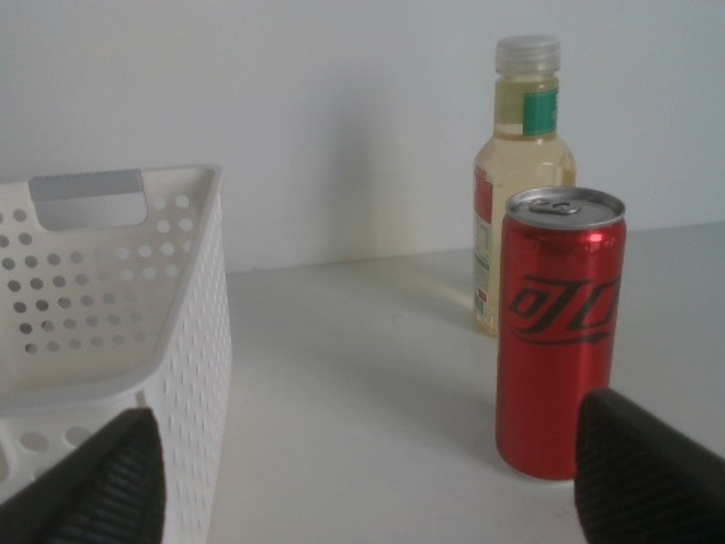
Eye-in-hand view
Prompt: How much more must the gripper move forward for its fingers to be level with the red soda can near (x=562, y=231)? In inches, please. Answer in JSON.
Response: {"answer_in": 7.2}

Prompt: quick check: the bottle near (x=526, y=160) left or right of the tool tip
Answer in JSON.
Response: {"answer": "right"}

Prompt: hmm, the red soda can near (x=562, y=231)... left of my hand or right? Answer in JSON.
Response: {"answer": "right"}

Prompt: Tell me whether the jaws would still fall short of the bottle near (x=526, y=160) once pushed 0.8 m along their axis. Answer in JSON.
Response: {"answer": false}

